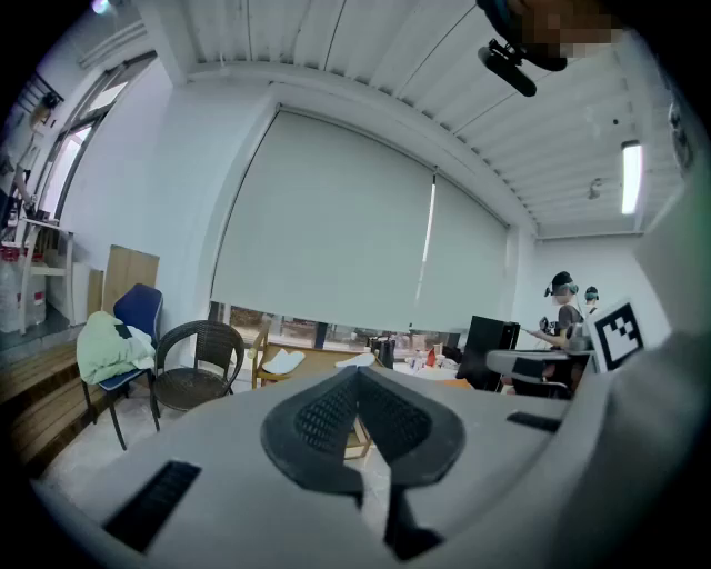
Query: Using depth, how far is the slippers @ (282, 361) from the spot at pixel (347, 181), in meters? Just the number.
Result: 1.426
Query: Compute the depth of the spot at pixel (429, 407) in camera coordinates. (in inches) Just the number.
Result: 2.3
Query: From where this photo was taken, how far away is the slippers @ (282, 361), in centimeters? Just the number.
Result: 68.5
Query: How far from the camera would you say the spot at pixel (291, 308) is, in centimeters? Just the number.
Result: 123.2
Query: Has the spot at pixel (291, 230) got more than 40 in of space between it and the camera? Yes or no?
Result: yes
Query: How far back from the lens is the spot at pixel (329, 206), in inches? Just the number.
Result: 50.9
